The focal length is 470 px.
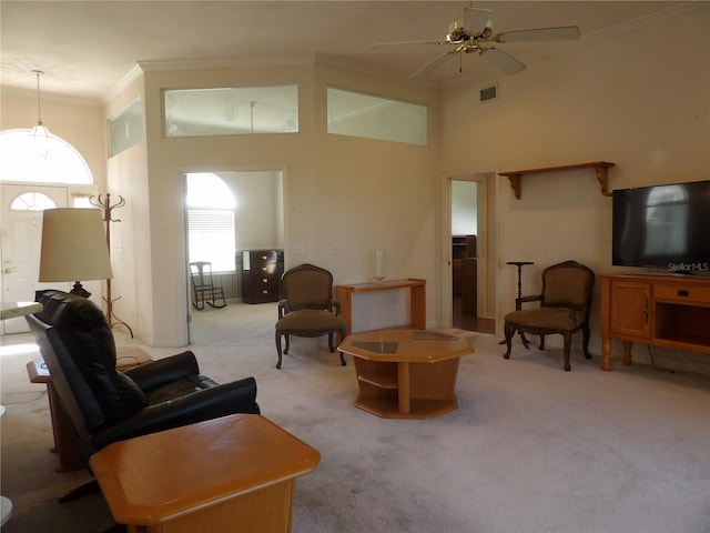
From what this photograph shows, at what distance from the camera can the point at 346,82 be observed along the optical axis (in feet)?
17.4

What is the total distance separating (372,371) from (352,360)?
1298 millimetres

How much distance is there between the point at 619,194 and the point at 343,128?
2.91 m

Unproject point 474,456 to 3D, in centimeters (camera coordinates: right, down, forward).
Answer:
(65, 104, 259)

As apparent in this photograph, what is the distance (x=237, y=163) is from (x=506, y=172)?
9.67ft

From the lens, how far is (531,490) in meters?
2.24

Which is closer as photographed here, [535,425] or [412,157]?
[535,425]

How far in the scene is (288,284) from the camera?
5.01 m

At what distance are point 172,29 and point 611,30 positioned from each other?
405cm

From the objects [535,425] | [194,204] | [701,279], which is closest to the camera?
[535,425]

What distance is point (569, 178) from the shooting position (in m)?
4.84

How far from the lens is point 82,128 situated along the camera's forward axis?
6.40 metres

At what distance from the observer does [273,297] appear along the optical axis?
8906 mm

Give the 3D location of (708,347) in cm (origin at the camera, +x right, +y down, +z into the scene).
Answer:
(262, 60, 351)

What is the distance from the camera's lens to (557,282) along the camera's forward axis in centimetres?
475

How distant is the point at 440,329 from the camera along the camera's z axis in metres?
6.07

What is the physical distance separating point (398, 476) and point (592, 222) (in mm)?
3453

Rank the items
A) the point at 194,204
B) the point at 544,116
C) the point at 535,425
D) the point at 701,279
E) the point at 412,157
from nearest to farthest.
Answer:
the point at 535,425
the point at 701,279
the point at 544,116
the point at 412,157
the point at 194,204

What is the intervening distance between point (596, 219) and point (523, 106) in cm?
150

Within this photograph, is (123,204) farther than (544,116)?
Yes

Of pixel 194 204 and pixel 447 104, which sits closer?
pixel 447 104

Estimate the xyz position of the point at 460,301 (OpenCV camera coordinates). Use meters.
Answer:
(1.65, 0.54, 7.38)

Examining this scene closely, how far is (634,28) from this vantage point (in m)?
4.27
